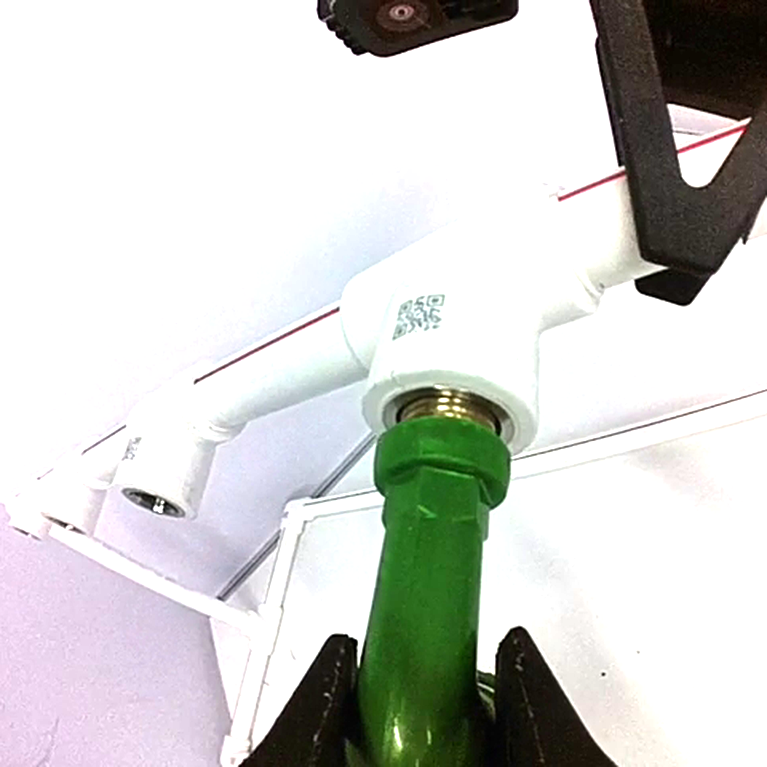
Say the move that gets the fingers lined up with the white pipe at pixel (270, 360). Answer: Left by 5.3 centimetres / up by 1.7 centimetres.
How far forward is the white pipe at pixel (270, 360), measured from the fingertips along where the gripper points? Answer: Approximately 9.5 centimetres.
